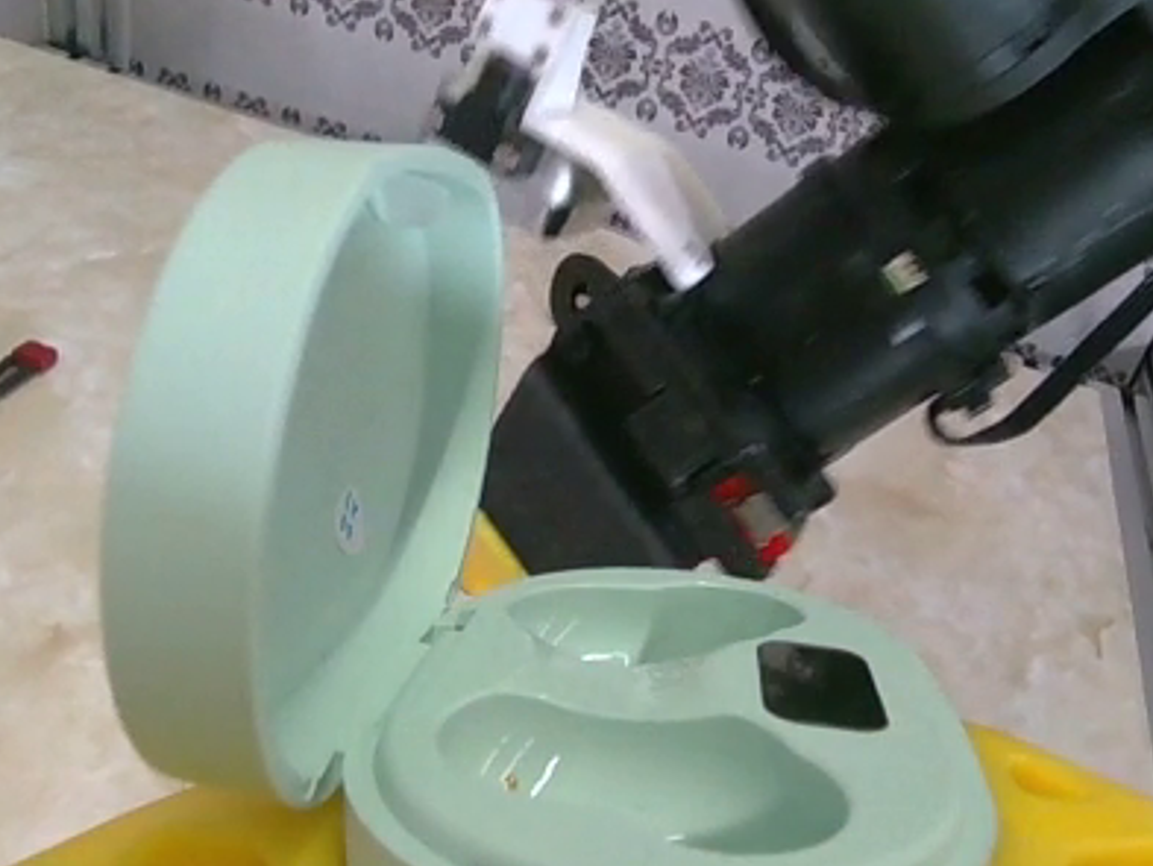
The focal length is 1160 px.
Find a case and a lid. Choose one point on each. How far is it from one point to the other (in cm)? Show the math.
Case: at (652, 849), depth ≈ 5.8 cm
Lid: at (259, 309), depth ≈ 5.6 cm
Offset across the image ≈ 3.3 cm
Depth offset = 5.8 - 5.6 = 0.2 cm
Straight-line distance = sqrt(offset across the image^2 + depth offset^2) = sqrt(3.3^2 + 0.2^2) = 3.3 cm
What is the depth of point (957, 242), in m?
0.228
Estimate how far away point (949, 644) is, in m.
0.442
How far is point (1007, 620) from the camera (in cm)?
46.1
